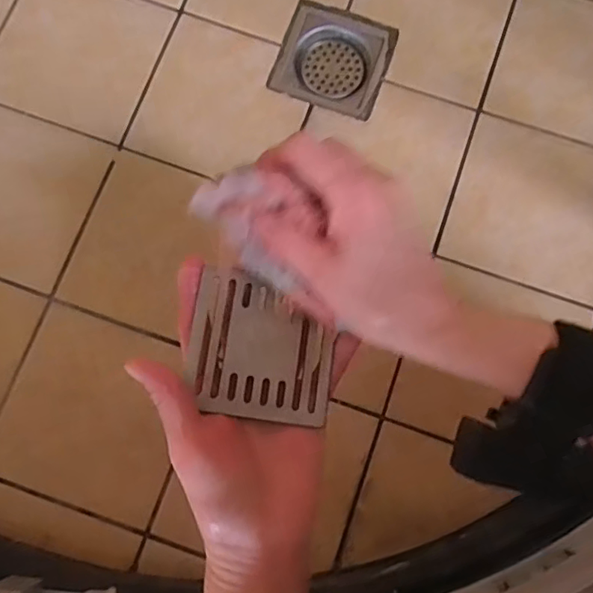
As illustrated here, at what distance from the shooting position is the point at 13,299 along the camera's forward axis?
1.567 ft

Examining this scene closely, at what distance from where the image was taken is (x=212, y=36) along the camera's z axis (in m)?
0.534

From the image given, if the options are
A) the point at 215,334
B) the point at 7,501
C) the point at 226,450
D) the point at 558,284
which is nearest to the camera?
the point at 226,450

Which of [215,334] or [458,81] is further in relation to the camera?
[458,81]

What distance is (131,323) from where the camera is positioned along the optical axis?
19.14 inches

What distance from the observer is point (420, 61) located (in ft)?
1.751

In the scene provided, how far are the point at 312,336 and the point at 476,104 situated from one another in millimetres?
331

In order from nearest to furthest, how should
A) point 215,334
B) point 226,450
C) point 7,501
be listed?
point 226,450, point 215,334, point 7,501

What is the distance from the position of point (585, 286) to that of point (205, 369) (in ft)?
1.183

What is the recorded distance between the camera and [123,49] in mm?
528

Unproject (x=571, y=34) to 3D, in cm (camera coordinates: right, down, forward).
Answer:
(25.7, -24.5, 52.7)

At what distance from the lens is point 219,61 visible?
0.528m

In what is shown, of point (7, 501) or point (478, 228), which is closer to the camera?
point (7, 501)

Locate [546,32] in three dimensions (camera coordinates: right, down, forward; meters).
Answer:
(0.234, -0.248, 0.529)

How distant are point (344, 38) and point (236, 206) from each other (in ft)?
1.102

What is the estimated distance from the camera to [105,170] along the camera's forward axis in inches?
20.05

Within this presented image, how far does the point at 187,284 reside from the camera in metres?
0.313

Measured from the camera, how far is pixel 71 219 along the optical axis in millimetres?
498

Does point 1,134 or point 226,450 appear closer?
point 226,450

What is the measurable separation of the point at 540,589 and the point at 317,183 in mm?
301

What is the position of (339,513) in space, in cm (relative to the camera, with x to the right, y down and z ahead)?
(3.5, 17.4, 45.7)

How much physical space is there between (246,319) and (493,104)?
35.4 centimetres

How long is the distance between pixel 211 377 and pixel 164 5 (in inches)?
16.11
